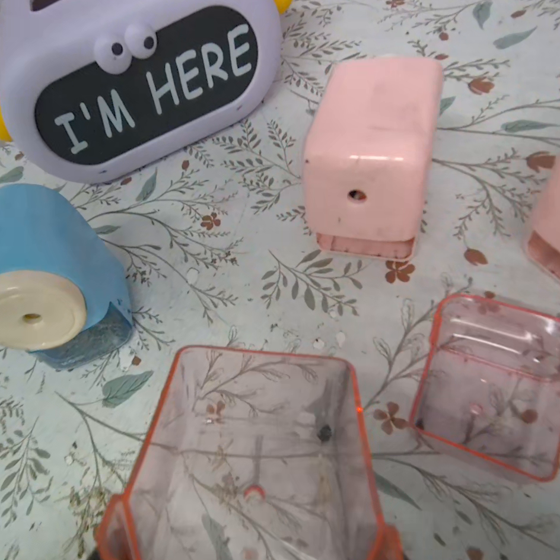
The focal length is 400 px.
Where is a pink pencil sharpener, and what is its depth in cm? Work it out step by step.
Location: (368, 147)
Endpoints: (305, 143), (429, 162)
Apparent size = sqrt((429 - 305)**2 + (162 - 143)**2) = 125 px
Real size ~ 5.1 cm
Depth = focal length * real size / apparent size = 400 * 5.1 / 125 = 16.3 cm
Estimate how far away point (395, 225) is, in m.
0.18
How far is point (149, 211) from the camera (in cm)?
29.7
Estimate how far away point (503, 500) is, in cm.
16.4
